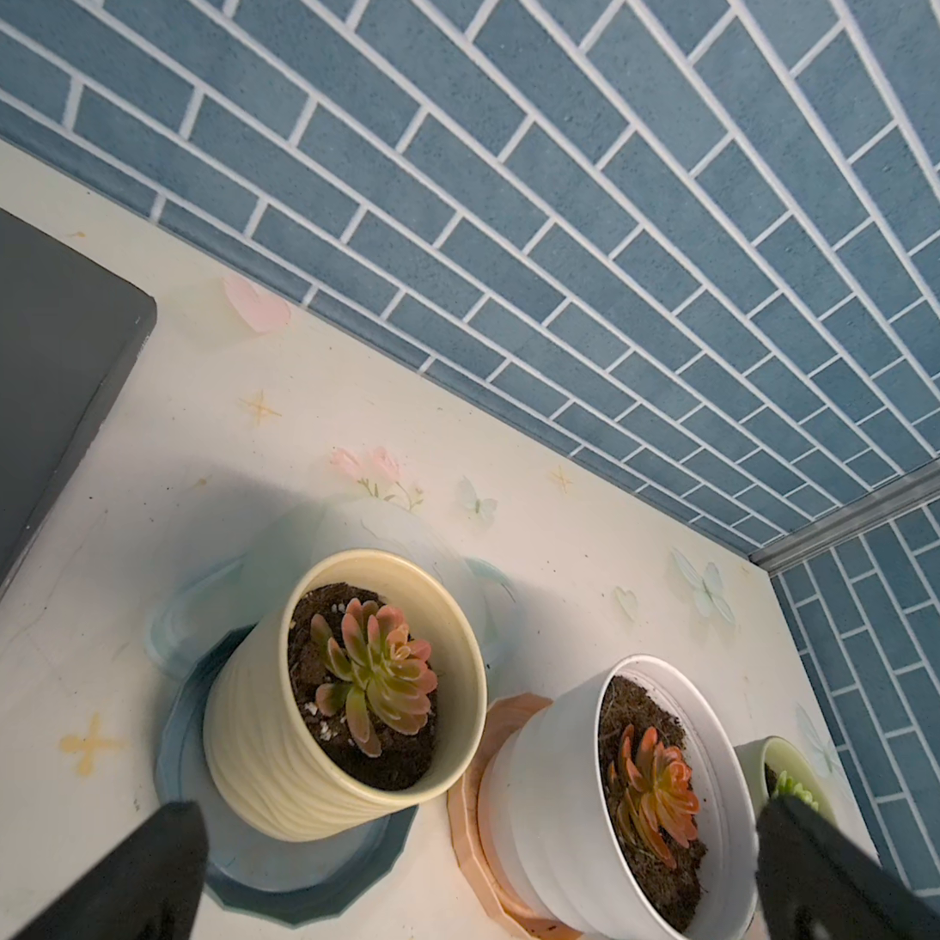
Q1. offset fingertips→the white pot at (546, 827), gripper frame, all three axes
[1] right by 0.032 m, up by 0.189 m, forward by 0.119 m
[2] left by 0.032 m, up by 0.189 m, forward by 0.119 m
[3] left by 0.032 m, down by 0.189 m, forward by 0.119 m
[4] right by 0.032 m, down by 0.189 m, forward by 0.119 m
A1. [4] right by 0.032 m, down by 0.189 m, forward by 0.119 m

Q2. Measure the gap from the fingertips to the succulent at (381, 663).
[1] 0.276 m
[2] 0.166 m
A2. [2] 0.166 m

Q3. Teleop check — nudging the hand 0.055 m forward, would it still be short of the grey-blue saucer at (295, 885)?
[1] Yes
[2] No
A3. [1] Yes

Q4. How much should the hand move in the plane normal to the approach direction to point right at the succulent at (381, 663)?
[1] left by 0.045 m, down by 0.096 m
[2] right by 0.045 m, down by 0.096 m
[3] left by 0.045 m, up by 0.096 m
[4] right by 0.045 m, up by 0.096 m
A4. [1] left by 0.045 m, down by 0.096 m

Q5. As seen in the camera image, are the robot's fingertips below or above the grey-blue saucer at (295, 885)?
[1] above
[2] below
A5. [1] above

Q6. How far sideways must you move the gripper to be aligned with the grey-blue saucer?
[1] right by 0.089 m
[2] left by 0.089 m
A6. [2] left by 0.089 m

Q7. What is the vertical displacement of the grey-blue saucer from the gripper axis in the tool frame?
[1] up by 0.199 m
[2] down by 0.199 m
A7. [2] down by 0.199 m

